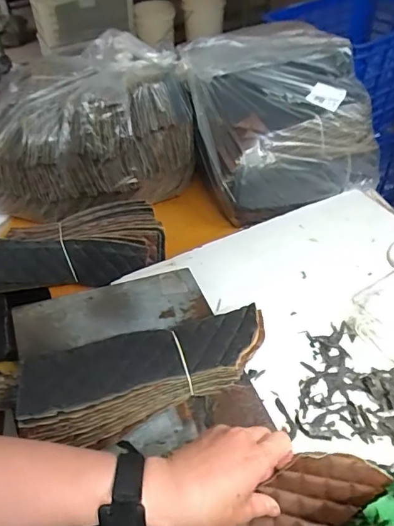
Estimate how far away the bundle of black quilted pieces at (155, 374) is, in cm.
49.9
